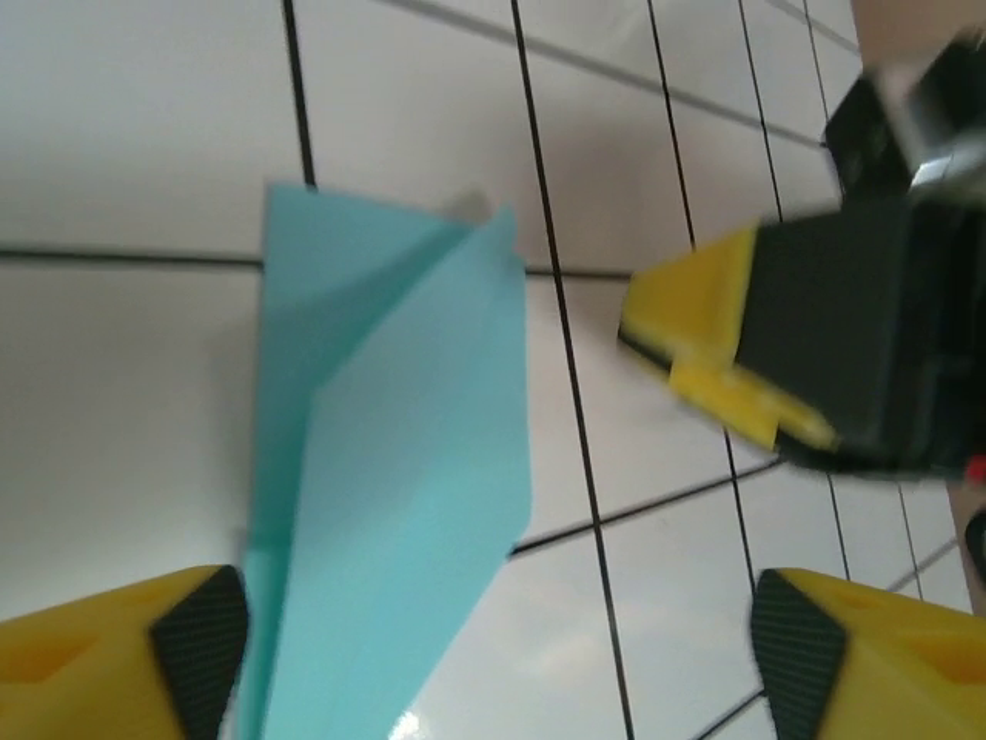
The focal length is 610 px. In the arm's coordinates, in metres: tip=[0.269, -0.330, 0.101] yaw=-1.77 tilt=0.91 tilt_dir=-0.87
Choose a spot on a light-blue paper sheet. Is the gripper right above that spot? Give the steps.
Light-blue paper sheet: pixel (392, 477)
Spot straight below the gripper: (283, 554)
Error right in the picture: about 0.032 m
Error up in the picture: about 0.021 m
Picture right, in the arm's axes = (cos(yaw), sin(yaw)) = (cos(-1.77), sin(-1.77)) = (-0.198, -0.980)
Picture up, in the arm's axes = (-sin(yaw), cos(yaw)) = (0.980, -0.198)
Move = error right * picture right + error up * picture up = 0.032 * (-0.198, -0.980) + 0.021 * (0.980, -0.198) = (0.014, -0.036) m
New position = tip + move = (0.269, -0.330) + (0.014, -0.036) = (0.283, -0.366) m
Length of the move = sqrt(0.014^2 + (-0.036)^2) = 0.039 m
Lined up (within 0.02 m)? 0.039 >= 0.02, so no
